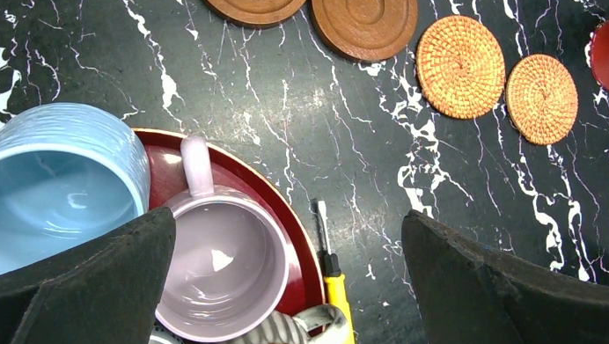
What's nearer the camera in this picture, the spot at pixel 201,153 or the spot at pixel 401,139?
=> spot at pixel 201,153
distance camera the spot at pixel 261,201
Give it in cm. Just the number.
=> 31.8
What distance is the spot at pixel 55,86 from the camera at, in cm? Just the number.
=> 28.7
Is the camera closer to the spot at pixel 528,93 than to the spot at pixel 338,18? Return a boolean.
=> False
